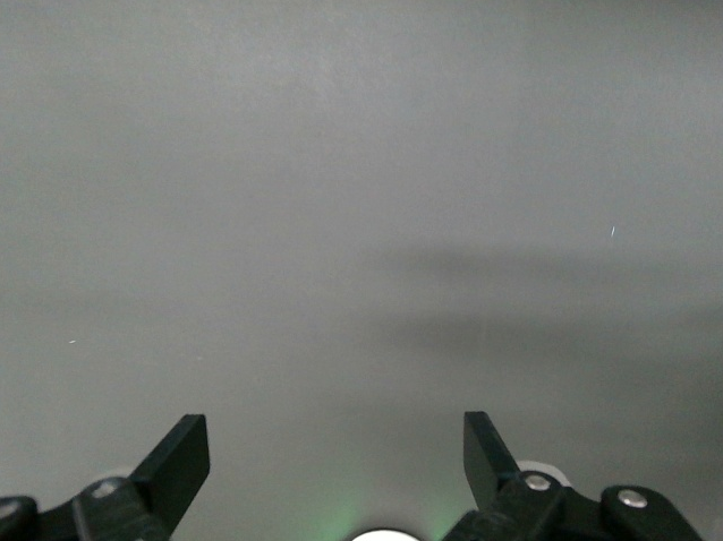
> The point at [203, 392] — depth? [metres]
0.624 m
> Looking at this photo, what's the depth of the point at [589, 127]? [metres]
0.477 m
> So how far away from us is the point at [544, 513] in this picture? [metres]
0.093 m
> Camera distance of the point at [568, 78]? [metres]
0.466 m
